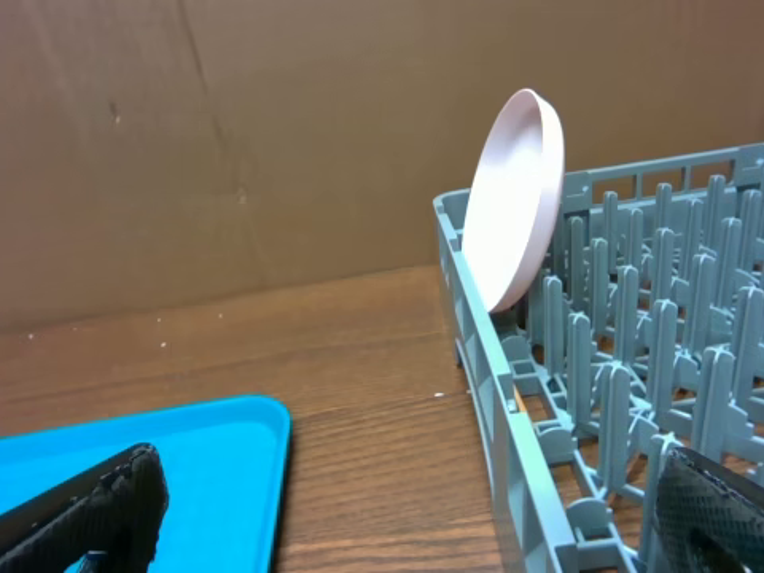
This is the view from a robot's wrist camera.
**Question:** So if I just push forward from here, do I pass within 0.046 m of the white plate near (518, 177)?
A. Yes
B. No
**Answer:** B. No

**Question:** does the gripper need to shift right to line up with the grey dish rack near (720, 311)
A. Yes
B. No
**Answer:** A. Yes

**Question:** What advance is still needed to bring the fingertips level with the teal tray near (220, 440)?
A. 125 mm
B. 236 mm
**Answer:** B. 236 mm

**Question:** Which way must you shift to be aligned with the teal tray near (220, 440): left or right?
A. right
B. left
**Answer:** B. left

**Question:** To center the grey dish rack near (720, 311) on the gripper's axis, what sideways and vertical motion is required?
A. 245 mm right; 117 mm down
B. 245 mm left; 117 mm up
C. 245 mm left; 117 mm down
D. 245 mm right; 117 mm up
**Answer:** A. 245 mm right; 117 mm down

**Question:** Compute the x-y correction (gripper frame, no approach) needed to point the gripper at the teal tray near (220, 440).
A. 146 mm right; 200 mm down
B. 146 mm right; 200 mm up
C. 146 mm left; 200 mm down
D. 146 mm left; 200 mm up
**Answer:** C. 146 mm left; 200 mm down

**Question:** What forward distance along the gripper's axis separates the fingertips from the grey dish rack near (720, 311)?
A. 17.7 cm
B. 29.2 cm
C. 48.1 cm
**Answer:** B. 29.2 cm

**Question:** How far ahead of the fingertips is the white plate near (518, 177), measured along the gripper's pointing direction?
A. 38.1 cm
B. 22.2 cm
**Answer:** A. 38.1 cm

